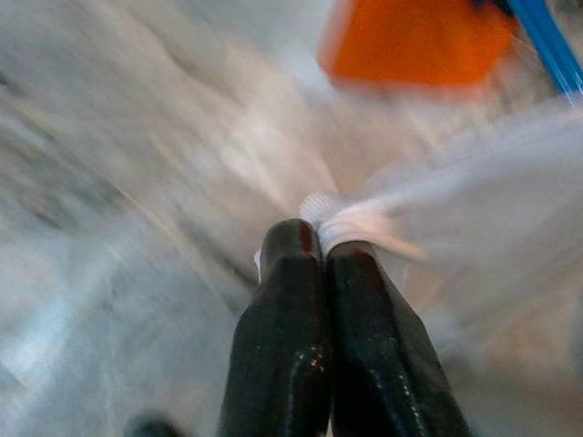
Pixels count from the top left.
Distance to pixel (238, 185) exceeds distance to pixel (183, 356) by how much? My estimate is 0.134 metres.
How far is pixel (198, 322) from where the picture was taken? I'd estimate 0.657 metres.
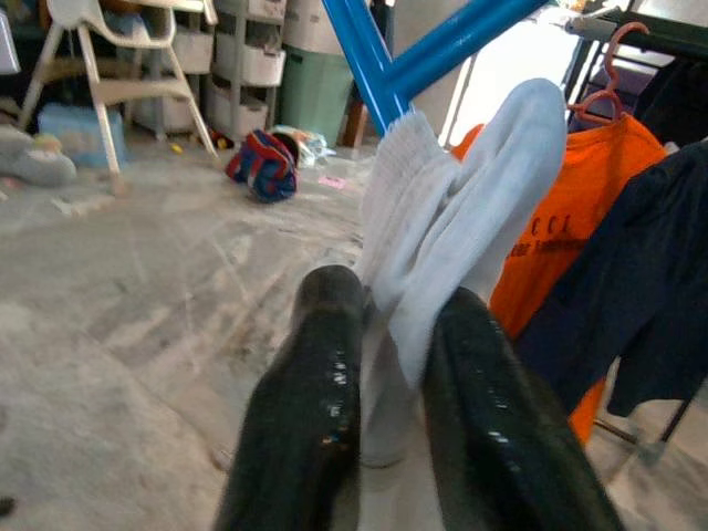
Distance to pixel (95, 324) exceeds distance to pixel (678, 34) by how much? My estimate is 0.556 metres.
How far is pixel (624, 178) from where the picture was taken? I'd estimate 0.691 metres.
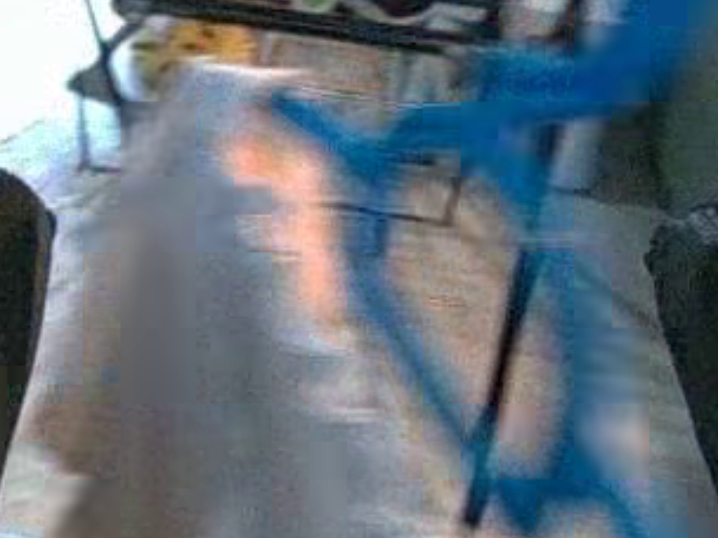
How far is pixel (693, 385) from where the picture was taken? I'd estimate 0.101 metres.
